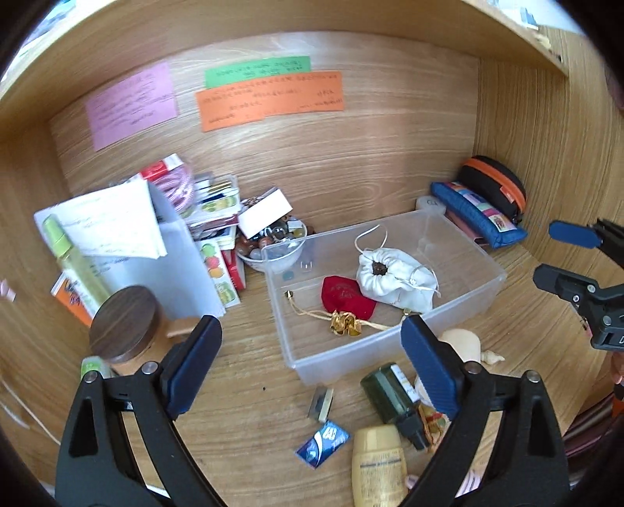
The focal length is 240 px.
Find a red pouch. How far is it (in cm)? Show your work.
Location: (341, 295)
Endpoints: (321, 291), (375, 303)
Span in the image = sqrt((375 - 321)^2 + (303 - 291)^2) = 55 px
Real span: about 7.0 cm
Depth = focal length * real span / span in the image = 240 * 7.0 / 55 = 30.5 cm
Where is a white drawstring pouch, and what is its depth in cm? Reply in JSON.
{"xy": [389, 277], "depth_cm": 25.0}
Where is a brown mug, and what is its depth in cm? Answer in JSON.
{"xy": [131, 331], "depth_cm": 15.2}
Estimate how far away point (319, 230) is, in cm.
42.9
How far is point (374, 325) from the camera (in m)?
0.26
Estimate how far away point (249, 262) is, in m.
0.32
